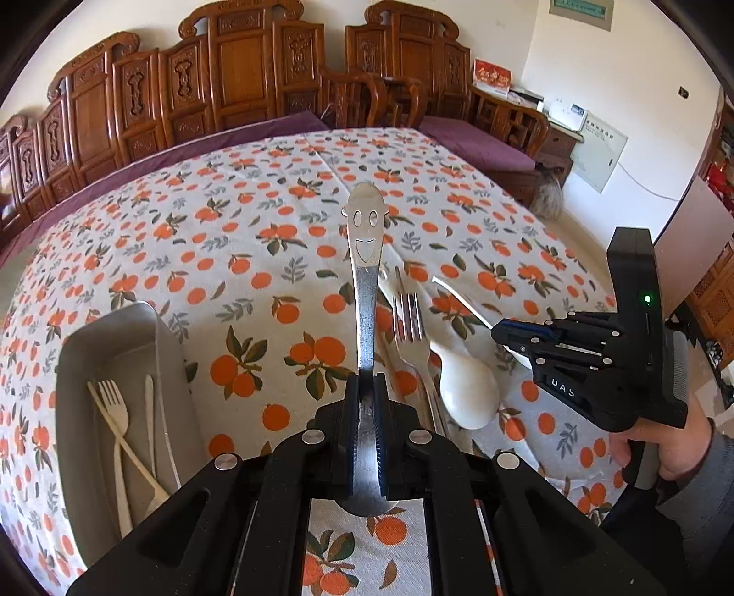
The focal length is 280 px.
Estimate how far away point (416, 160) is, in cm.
47.9
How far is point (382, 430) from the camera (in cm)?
8.5
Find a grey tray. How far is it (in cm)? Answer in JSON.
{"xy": [128, 344], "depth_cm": 19.0}
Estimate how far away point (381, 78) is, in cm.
56.8
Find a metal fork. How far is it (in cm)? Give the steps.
Location: (411, 342)
Opposite edges: (400, 357), (430, 349)
Span in the image = √((430 − 400)² + (357 − 349)²) = 31 px
Physical span ≈ 2.6 cm
Depth = focal length × physical span ÷ span in the image = 280 × 2.6 ÷ 31 = 23.5 cm
